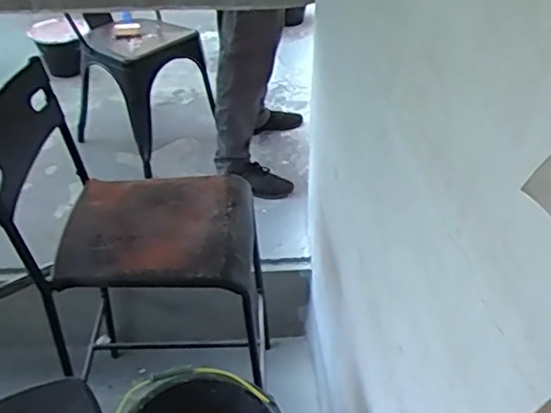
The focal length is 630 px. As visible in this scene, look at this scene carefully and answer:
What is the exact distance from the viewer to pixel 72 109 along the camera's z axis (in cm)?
258.5

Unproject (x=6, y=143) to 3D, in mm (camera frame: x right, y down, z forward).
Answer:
(-517, -120, 1201)

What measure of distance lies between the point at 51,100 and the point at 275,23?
0.70 m

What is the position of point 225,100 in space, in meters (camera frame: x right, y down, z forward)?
(-0.157, -0.330, 1.957)

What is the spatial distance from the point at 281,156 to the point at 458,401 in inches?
60.48

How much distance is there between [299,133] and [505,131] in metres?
1.75

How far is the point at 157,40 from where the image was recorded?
2.04 metres

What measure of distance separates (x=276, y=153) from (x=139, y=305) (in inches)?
27.45

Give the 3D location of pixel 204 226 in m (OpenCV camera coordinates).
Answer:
(-0.153, 0.042, 1.343)

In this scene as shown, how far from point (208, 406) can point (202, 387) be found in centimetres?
3.8

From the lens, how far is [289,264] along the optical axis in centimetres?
180.4

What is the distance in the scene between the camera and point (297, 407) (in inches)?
72.43

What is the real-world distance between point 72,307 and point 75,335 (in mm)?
183

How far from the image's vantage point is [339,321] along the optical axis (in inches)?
53.65

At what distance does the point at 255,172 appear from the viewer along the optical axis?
202.0cm

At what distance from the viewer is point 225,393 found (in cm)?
109.3

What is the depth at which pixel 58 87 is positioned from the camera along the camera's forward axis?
2.67 meters

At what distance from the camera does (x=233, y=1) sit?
1448 mm

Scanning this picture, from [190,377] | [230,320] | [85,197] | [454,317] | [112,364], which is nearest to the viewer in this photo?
[454,317]

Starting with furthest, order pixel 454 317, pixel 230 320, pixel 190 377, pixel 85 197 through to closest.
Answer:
1. pixel 230 320
2. pixel 85 197
3. pixel 190 377
4. pixel 454 317

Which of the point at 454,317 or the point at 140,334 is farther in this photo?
the point at 140,334

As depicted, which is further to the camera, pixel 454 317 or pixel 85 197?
pixel 85 197

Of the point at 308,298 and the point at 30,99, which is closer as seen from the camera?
the point at 30,99
